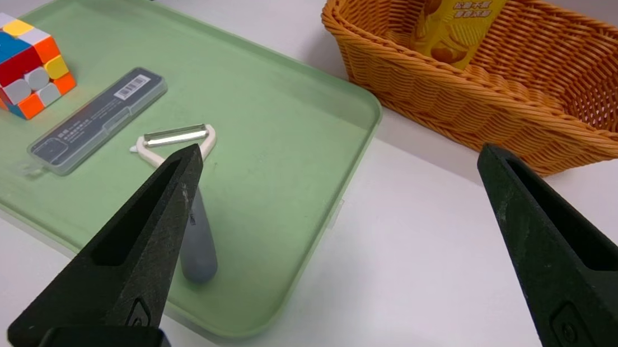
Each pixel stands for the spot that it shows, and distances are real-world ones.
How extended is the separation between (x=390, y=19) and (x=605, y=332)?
0.435 meters

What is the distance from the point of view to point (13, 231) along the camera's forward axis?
25.6cm

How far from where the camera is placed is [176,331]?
0.231m

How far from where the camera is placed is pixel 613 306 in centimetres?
6.4

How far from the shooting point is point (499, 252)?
0.971 feet

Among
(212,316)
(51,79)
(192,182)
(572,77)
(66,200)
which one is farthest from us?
(572,77)

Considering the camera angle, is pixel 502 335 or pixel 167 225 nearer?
pixel 167 225

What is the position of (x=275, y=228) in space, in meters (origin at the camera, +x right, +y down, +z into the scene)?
(-0.026, 0.043, 0.281)

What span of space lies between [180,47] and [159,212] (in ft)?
1.160

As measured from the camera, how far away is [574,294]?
7.2 cm

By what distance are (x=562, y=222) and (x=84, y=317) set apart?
103 millimetres

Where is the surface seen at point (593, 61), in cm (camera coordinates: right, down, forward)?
(29.9, -11.8, 37.8)

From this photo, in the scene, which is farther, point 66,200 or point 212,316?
point 66,200

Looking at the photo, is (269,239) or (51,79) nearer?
(269,239)

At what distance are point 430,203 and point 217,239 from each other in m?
0.182

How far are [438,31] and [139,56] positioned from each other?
0.984 feet

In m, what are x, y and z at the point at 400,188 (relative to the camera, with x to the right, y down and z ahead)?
(0.081, 0.013, 0.321)

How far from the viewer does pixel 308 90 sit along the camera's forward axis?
0.377 meters

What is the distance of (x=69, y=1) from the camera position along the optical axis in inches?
16.03

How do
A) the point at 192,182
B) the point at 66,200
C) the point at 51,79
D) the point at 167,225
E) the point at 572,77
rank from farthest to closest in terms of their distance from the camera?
the point at 572,77
the point at 51,79
the point at 66,200
the point at 192,182
the point at 167,225

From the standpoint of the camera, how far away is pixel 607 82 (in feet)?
1.194

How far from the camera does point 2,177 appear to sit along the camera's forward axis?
0.908ft

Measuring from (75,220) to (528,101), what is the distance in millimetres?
351
